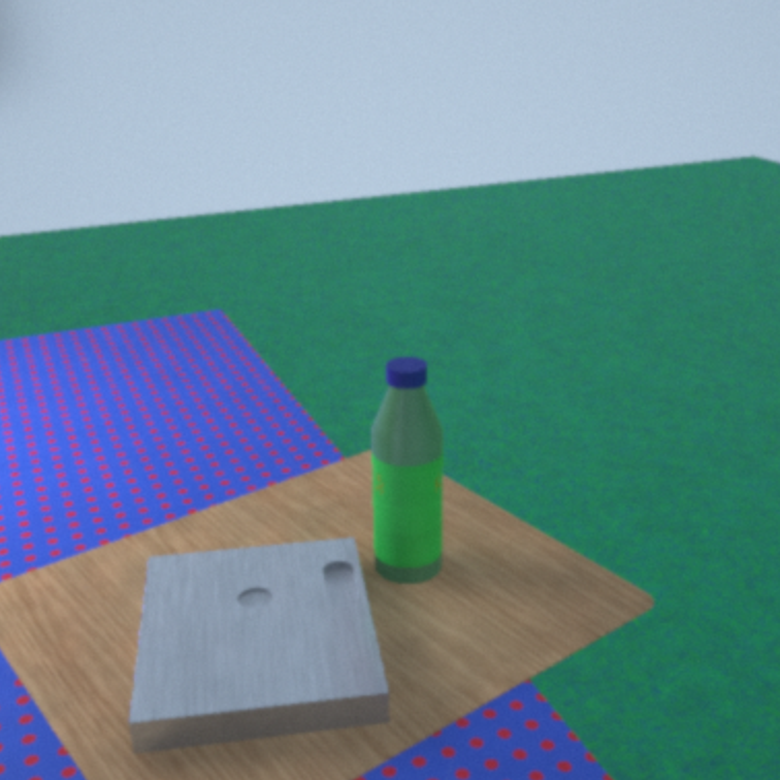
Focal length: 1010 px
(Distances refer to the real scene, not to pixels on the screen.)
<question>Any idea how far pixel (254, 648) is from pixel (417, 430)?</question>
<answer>19 cm</answer>
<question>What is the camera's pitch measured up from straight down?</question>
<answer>66 degrees</answer>
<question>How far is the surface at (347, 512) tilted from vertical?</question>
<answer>90 degrees</answer>
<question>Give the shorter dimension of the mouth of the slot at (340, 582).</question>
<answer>2 cm</answer>
